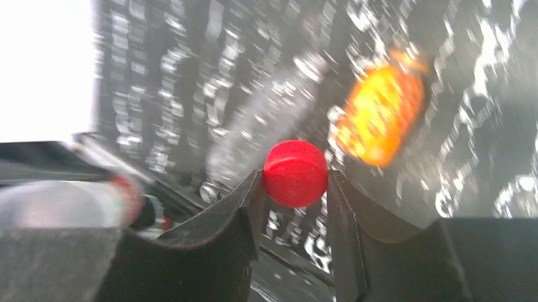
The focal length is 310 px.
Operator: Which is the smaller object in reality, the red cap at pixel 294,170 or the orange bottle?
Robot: red cap
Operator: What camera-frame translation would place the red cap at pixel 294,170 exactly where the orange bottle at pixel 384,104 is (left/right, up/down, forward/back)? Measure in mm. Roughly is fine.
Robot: 78 right, 44 up and 137 forward
